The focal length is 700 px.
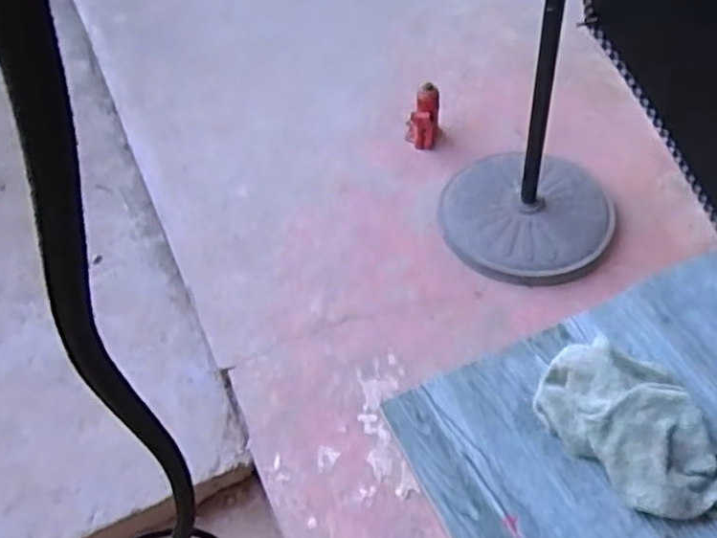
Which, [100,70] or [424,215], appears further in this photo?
[100,70]

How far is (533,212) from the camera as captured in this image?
1.552 meters

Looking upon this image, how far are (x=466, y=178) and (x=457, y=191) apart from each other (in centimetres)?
4.1

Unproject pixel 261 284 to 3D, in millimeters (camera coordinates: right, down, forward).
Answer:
(-208, 34, 1507)

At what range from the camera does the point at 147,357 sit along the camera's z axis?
144.2cm

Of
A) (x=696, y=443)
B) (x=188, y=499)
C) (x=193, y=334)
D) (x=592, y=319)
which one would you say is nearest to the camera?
(x=188, y=499)

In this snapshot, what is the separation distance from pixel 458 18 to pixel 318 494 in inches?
60.40

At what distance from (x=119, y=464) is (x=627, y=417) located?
0.967 m

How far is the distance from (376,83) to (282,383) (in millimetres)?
924

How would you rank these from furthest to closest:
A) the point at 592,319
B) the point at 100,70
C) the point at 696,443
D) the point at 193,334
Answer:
the point at 100,70 > the point at 193,334 > the point at 592,319 > the point at 696,443

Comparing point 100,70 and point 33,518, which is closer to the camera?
point 33,518

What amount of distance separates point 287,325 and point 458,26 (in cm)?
120.4

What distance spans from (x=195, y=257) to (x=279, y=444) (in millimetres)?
487

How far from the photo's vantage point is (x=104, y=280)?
1577 millimetres

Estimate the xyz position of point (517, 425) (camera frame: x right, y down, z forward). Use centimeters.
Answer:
(17.1, 16.9, 76.1)

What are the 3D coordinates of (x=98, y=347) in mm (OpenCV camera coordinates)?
(-42, 13, 113)

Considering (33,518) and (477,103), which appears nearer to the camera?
(33,518)

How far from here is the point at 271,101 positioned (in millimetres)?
1861

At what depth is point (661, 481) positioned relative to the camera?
2.244 ft

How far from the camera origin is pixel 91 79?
1.917m

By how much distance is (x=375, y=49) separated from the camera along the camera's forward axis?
2.045 metres

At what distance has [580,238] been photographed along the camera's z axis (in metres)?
1.516

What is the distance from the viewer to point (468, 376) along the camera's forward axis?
0.802 metres
